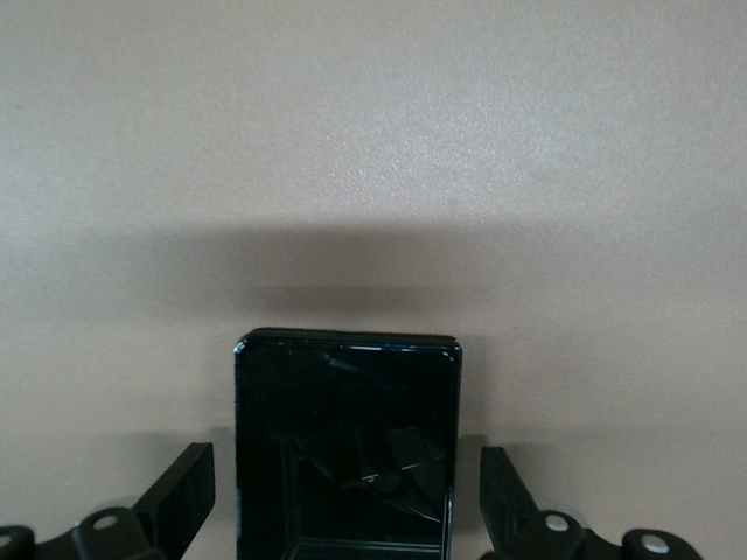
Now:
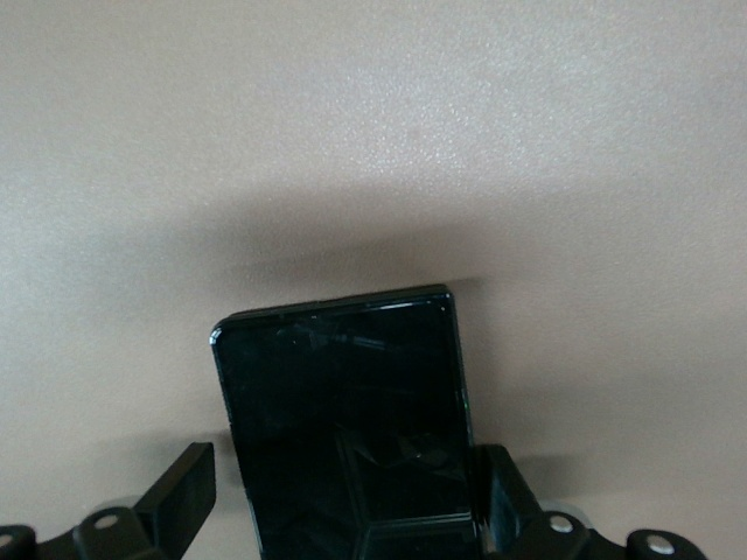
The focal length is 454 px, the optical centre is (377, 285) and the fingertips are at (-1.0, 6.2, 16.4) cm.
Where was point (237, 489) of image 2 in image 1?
[225, 492]
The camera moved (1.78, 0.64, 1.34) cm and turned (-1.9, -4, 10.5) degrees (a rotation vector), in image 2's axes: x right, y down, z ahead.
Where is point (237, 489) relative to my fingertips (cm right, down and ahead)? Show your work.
Same point in image 1: (225, 492)
Lens distortion: small
Corrected for the turn = (225, 492) rotated by (1.9, 4, -10.5) degrees = (299, 491)
Parallax in x = 299 − 237 = 62 px
Pixels from centre = 299 − 377 = -78 px
Depth = (focal length × move right − pixels from centre × move ahead) / parallax = (454 × 1.78 − (-78) × 1.34) / 62 = (808.12 − (-104.52)) / 62 = 912.64 / 62 = 14.7 cm
Right of the camera = (x − centre x) × depth / focal length = (237 − 377) × 14.7 / 454 = -4.5 cm
Down from the camera = (y − centre y) × depth / focal length = (489 − 285) × 14.7 / 454 = 6.6 cm
Offset = (right, down, depth) − fingertips = (-4.5, 6.6, 14.7) − (-1.0, 6.2, 16.4) = (-3.5, 0.4, -1.7) cm
Would the fingertips close on that exact spot? maybe
